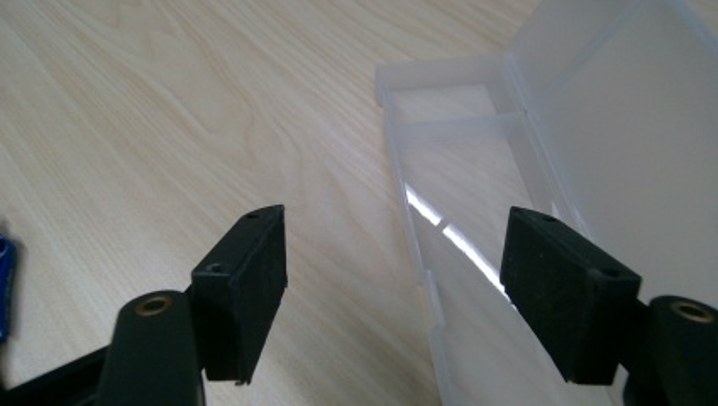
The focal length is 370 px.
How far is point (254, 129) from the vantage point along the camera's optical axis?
0.203 metres

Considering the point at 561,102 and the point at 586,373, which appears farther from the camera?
the point at 561,102

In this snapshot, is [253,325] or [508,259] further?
[508,259]

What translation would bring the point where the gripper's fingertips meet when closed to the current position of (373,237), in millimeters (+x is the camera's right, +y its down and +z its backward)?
(-2, 10, -64)

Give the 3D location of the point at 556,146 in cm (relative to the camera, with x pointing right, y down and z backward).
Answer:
(9.9, -2.8, -18.3)

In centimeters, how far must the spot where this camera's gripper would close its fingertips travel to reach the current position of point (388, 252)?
6.4

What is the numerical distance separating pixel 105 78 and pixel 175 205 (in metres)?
0.102

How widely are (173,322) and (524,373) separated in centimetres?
14.3

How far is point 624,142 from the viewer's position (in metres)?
0.155

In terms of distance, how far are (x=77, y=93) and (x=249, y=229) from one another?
199 mm

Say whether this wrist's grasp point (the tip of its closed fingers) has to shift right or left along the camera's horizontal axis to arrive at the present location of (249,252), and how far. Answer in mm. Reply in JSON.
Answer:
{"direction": "left", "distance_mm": 31}

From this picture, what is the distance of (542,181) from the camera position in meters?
0.185

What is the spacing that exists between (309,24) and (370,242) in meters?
0.158

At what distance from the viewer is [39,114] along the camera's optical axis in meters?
0.204

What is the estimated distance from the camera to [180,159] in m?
0.193

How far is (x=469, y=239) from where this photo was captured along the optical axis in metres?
0.178

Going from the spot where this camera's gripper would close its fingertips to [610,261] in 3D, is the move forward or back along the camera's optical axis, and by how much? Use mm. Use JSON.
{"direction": "back", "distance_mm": 41}

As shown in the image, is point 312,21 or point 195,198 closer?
point 195,198

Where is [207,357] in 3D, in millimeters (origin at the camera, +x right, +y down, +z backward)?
(-29, 30, -70)

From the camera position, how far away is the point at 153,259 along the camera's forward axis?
0.553 feet

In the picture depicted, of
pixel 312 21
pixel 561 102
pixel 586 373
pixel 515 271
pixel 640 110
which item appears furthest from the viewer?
pixel 312 21

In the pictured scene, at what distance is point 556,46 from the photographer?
0.588 ft

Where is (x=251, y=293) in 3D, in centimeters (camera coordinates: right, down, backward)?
(-2.1, 1.8, -7.3)

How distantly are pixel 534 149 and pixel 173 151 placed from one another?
0.620ft

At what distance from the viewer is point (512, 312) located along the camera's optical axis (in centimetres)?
16.3

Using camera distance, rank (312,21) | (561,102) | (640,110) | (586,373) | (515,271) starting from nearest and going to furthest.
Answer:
(586,373) → (515,271) → (640,110) → (561,102) → (312,21)

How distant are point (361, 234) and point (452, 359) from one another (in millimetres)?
68
